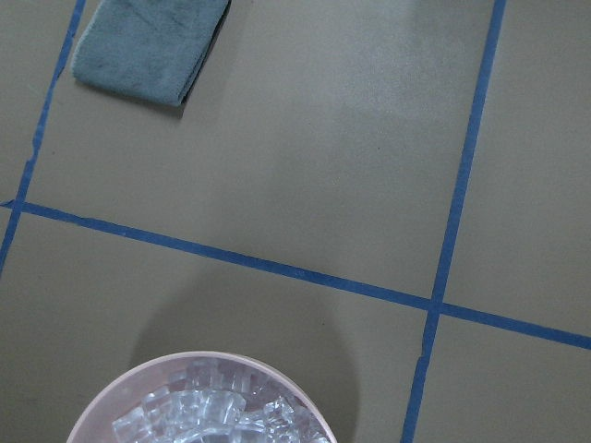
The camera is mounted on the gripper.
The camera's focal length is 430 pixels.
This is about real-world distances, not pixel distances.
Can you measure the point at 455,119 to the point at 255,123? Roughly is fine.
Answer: 18 centimetres
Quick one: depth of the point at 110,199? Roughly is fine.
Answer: 41 centimetres
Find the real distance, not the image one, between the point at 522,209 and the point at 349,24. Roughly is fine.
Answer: 23 centimetres
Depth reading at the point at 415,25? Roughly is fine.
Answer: 40 centimetres
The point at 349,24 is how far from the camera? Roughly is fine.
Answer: 40 centimetres
